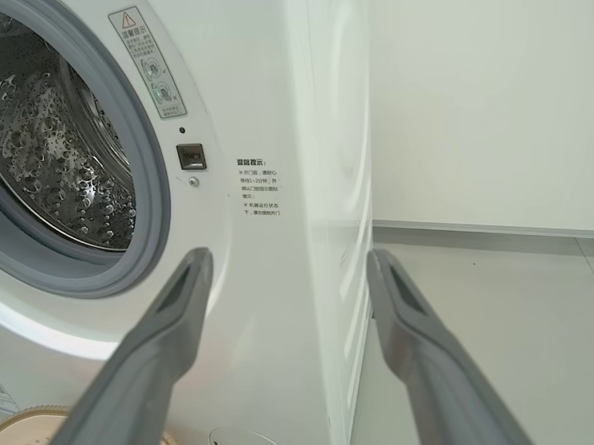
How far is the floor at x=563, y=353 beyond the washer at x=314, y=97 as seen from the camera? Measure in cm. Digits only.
38.4

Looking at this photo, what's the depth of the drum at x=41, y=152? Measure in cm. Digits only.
55.4

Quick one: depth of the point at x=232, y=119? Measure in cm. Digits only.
27.1

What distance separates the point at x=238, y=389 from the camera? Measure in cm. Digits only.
41.3

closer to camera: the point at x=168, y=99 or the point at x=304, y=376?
point at x=168, y=99

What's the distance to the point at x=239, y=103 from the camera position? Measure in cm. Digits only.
26.6

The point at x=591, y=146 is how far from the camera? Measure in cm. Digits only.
79.7

